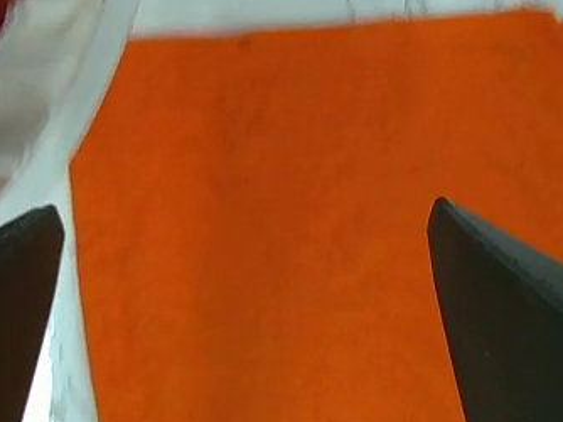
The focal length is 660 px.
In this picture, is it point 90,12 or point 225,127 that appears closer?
point 90,12

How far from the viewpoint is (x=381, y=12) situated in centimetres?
40.2

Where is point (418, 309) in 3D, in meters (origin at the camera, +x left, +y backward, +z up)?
(-0.086, -0.430, -0.061)

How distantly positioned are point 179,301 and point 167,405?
6.3cm

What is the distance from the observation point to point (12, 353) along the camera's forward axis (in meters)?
0.12

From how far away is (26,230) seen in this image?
0.406ft

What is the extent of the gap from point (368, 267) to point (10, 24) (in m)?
0.26

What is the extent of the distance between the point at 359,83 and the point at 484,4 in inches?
3.86

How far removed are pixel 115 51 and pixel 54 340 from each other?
0.734 feet

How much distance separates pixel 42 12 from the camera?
0.23 meters

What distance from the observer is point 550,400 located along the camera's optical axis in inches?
3.71

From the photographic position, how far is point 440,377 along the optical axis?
439mm

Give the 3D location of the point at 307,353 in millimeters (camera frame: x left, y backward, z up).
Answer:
(-15, -419, -86)

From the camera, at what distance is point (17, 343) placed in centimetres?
12.1

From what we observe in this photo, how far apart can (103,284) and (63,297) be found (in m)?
0.02

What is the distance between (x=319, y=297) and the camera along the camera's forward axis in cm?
41.6

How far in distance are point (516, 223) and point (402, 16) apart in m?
0.15

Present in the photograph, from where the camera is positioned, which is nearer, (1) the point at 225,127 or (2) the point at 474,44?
(1) the point at 225,127

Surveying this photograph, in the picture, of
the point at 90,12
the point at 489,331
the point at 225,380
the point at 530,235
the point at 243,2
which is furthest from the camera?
the point at 530,235

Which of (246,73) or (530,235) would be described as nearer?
(246,73)

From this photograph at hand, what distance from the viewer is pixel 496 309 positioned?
4.41 inches

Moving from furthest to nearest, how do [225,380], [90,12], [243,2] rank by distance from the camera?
[225,380]
[243,2]
[90,12]

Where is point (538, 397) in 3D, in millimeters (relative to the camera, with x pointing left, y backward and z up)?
(-36, -98, -26)
